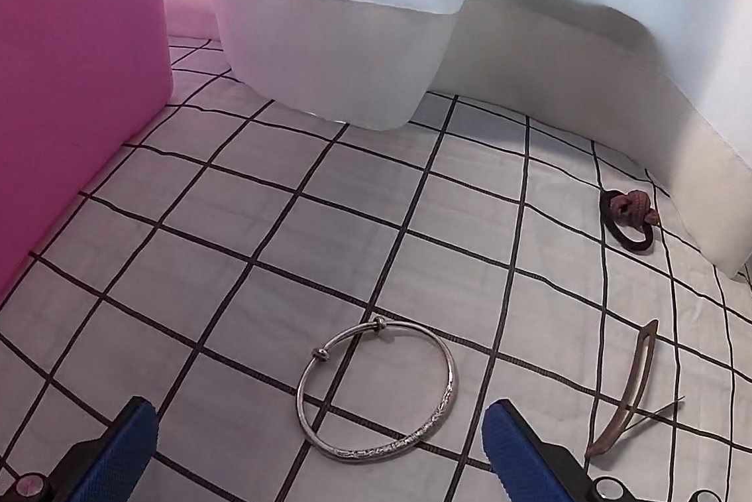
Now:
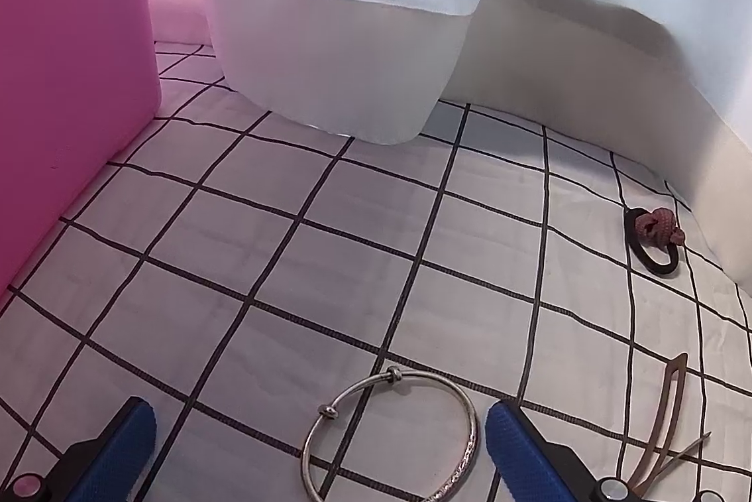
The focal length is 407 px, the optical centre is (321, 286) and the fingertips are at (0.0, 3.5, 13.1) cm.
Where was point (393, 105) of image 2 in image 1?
[384, 96]
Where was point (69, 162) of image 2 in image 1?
[89, 142]
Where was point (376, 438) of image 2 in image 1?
[363, 378]
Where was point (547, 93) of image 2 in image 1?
[530, 86]
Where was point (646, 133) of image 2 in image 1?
[626, 124]
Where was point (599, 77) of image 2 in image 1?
[580, 71]
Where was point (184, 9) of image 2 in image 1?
[194, 6]
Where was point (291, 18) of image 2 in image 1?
[293, 16]
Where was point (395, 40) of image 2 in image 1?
[387, 37]
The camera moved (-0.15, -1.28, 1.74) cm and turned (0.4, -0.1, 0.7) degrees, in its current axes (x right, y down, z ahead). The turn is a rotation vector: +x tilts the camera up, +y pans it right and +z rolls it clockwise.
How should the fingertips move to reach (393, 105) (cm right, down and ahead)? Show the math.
In image 1: (384, 96)
Lens distortion: too large to triangulate
Estimated depth: about 16.8 cm
Right of the camera: about 3.2 cm
Down from the camera: about -8.1 cm
Offset = (right, down, depth) - fingertips = (3.2, -8.1, 16.8) - (0.0, 3.5, 13.1) = (3.2, -11.6, 3.7) cm
Is that point where the fingertips would close? no
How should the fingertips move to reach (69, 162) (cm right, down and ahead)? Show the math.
In image 1: (89, 142)
Lens distortion: too large to triangulate
Estimated depth: about 14.2 cm
Right of the camera: about -10.6 cm
Down from the camera: about -5.2 cm
Offset = (right, down, depth) - fingertips = (-10.6, -5.2, 14.2) - (0.0, 3.5, 13.1) = (-10.6, -8.7, 1.1) cm
Is that point where the fingertips would close? no
